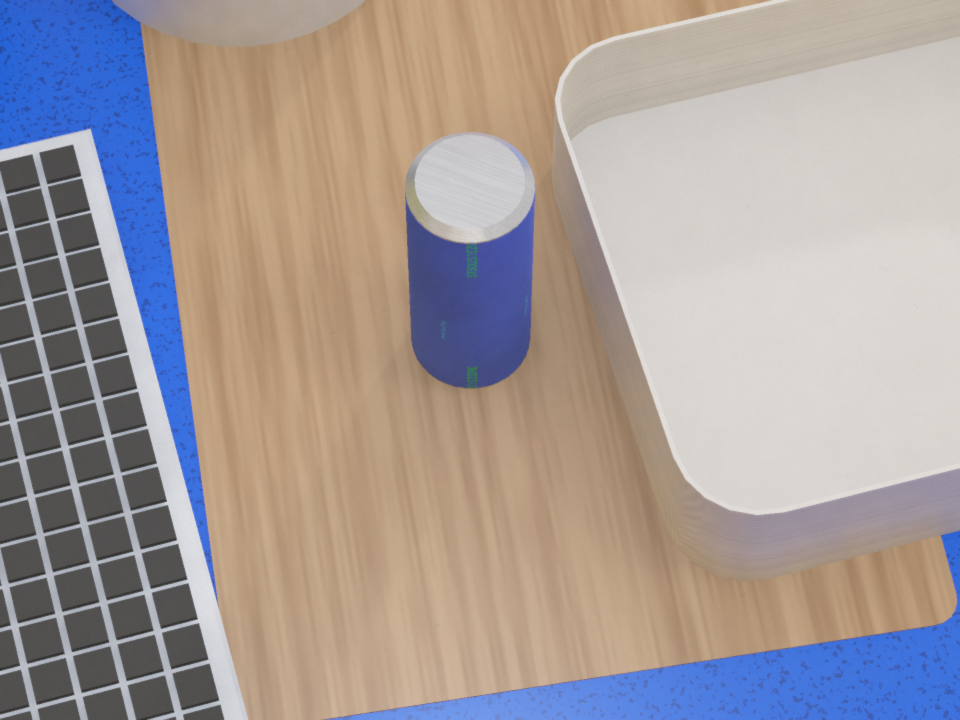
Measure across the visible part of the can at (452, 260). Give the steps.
Physical size ≈ 5.2 cm
Endpoints: (408, 260), (532, 260)
Size in pixels = 532 − 408 = 124 px
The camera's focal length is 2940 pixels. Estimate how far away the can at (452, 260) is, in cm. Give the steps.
Depth = focal length × physical size ÷ size in pixels = 2940 × 5.2 ÷ 124 = 123.3 cm
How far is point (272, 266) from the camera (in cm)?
133.1
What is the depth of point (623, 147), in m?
1.357
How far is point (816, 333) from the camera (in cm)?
131.1
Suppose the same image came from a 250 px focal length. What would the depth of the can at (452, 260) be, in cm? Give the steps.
Depth = focal length × physical size ÷ size in pixels = 250 × 5.2 ÷ 124 = 10.5 cm
